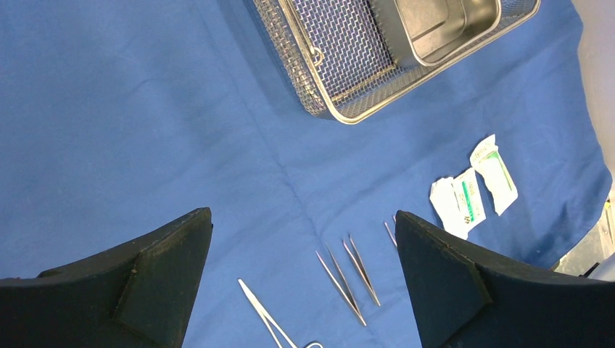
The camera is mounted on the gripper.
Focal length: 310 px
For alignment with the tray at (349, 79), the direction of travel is right.
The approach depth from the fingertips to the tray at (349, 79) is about 24.1 cm.
